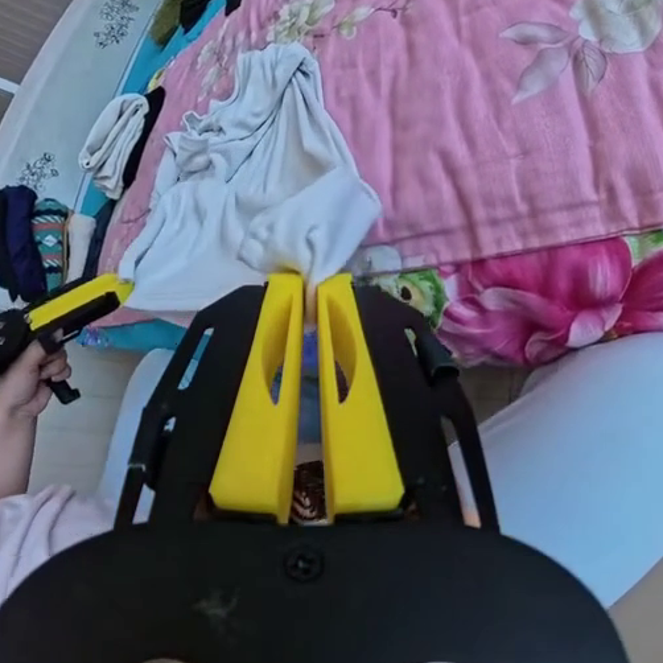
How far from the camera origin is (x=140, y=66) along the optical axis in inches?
53.46

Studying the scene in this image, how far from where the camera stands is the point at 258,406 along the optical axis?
77mm

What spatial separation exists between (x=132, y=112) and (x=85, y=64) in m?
1.054

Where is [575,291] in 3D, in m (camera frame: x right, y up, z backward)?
(0.176, 0.023, -0.236)

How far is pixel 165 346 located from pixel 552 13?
0.804 metres

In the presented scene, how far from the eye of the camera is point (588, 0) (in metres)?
0.189

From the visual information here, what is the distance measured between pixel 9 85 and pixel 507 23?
2115 mm

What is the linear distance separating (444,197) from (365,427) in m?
0.256

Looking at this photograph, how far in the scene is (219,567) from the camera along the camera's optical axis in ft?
0.159

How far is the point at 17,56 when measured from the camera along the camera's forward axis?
1.123 meters

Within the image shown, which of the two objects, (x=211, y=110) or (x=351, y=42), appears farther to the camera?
(x=211, y=110)

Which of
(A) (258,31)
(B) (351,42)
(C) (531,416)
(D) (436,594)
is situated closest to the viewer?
(D) (436,594)

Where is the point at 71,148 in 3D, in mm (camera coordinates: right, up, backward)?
(-1197, 805, -1313)

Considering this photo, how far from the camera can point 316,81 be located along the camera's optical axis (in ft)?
1.300

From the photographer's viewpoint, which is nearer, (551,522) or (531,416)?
(551,522)

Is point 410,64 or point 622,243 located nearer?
point 622,243

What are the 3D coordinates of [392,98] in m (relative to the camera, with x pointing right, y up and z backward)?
(0.065, 0.228, -0.321)

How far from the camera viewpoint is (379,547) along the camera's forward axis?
5.2 centimetres

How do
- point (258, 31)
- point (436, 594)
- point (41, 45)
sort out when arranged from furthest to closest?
point (41, 45), point (258, 31), point (436, 594)

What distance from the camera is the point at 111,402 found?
1.618 metres

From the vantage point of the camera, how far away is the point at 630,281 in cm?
21.3

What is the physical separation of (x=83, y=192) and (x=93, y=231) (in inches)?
22.88

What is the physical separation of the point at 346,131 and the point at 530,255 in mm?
234
